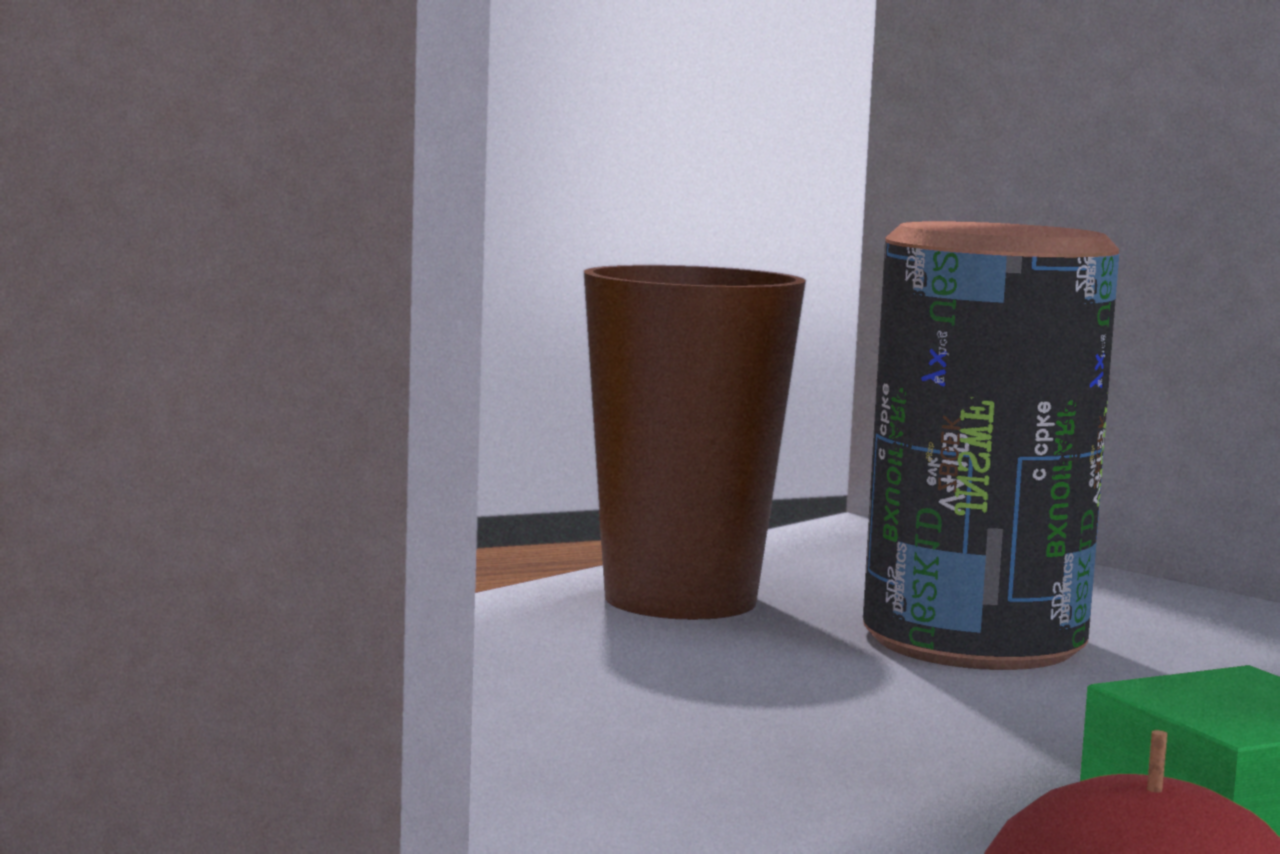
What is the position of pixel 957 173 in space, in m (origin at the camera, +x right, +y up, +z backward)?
(0.115, 0.091, -0.719)

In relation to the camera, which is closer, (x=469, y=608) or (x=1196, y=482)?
(x=469, y=608)

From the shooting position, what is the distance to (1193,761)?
0.407 meters

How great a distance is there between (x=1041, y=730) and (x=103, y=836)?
0.253 meters

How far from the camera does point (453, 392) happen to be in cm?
28.9

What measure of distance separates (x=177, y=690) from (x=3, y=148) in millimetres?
101

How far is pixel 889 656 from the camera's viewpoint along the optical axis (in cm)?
57.1

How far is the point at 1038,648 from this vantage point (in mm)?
559

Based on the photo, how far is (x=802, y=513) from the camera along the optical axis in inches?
202.21

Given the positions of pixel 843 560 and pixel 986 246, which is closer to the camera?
pixel 986 246

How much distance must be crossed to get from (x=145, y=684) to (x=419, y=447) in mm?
82

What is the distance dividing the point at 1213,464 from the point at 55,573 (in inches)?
16.86

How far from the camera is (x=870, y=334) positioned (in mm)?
752

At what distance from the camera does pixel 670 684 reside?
1.759ft

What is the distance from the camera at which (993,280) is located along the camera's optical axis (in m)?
0.540

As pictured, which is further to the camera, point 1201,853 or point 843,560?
point 843,560

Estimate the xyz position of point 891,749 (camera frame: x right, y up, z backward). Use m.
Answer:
(0.062, -0.079, -0.490)

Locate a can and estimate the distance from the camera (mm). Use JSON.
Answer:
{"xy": [989, 442], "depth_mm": 547}
